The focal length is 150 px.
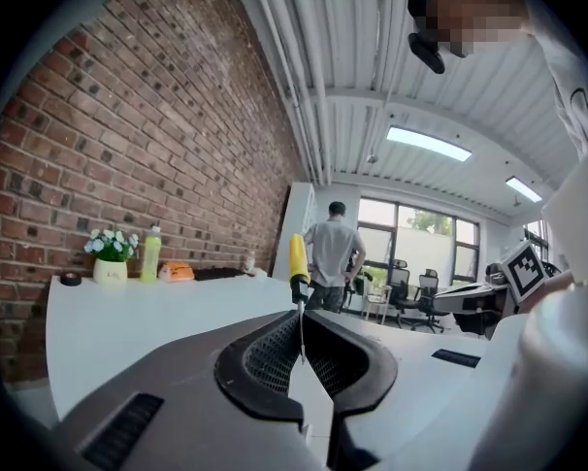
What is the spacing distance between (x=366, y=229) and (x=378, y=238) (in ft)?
1.125

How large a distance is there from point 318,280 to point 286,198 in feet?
3.857

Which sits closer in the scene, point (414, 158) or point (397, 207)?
point (414, 158)

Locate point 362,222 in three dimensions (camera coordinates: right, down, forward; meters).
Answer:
(1.523, -0.287, 3.087)

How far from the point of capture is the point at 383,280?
9.116ft

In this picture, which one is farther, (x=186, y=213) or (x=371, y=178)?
(x=371, y=178)

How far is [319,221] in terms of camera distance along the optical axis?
2.988 metres

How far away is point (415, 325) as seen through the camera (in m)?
1.944

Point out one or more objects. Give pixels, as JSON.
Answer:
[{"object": "shaft", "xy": [302, 331]}, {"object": "handle", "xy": [298, 259]}]

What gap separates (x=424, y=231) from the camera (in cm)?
271.1

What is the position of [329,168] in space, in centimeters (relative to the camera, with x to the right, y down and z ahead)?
(60.2, -115.3, 235.9)

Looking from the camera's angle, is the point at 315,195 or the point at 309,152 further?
the point at 315,195

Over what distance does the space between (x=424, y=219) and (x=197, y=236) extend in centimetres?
413.2

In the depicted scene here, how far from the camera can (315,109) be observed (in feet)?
5.121

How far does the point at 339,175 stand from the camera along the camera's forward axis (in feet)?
9.742

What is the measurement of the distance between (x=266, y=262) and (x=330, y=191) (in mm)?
2159

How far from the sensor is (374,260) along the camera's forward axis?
2925 mm

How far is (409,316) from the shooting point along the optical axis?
221.8 cm
